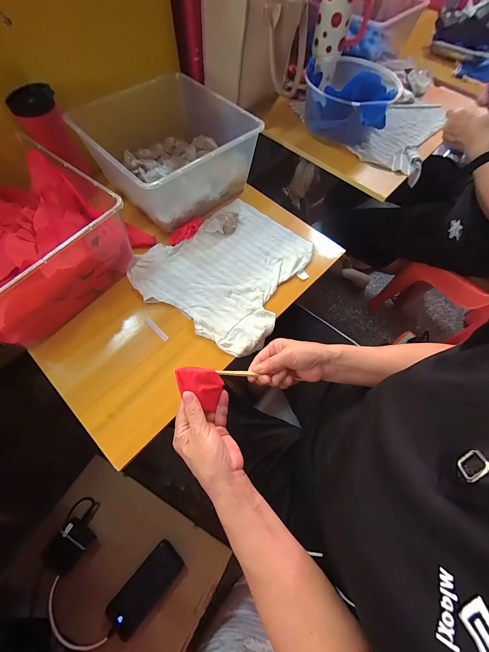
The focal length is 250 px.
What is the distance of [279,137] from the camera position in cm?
65.8

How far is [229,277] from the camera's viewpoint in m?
0.520

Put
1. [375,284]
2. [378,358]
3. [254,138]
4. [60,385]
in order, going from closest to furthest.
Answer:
[378,358]
[60,385]
[254,138]
[375,284]

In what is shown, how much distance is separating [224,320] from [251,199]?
36.9 cm

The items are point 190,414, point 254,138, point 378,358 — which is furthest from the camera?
point 254,138

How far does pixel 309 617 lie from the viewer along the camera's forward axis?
0.776 ft

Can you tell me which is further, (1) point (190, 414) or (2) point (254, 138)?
(2) point (254, 138)

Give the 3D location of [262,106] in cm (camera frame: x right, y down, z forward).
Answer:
(5.3, -65.0, 74.7)

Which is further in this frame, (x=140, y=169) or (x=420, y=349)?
(x=140, y=169)

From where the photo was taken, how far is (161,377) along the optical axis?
1.435 ft

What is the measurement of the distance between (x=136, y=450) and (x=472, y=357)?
0.435 m

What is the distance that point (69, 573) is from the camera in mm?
535

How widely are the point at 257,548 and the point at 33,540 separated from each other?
2.642ft

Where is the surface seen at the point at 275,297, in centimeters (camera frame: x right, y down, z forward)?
(6.2, -5.8, 50.4)

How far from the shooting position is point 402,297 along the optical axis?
1.095 m

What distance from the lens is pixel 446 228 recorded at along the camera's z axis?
0.705m

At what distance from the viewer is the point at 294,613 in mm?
239

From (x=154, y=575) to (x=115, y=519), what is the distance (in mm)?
146

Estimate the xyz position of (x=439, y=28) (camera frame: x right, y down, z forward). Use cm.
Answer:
(76.4, -116.6, 98.9)

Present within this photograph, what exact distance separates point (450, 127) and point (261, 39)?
48.8cm

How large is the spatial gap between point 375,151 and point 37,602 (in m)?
1.389

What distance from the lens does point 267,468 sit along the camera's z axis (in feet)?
1.317
